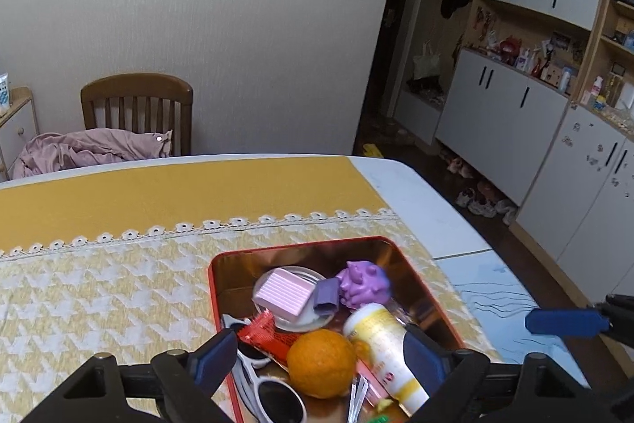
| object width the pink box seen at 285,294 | 0.043 m |
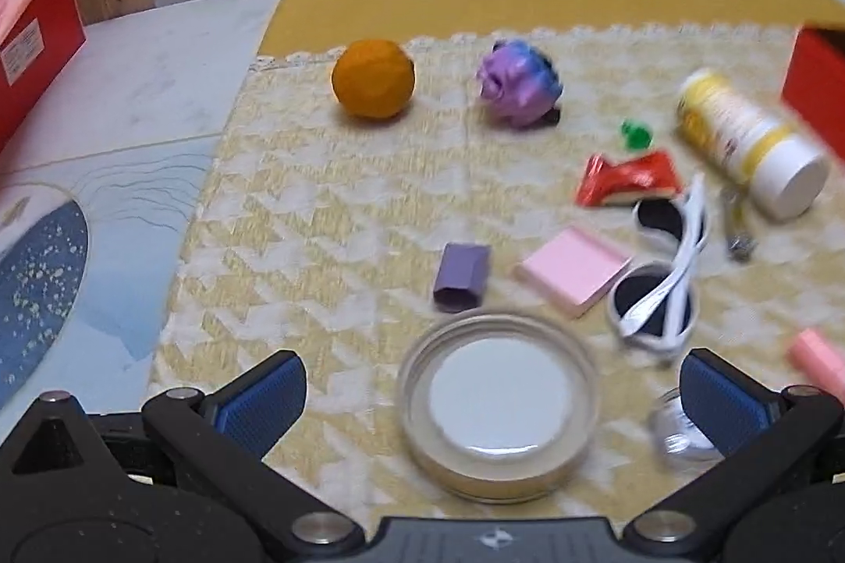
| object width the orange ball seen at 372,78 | 0.054 m |
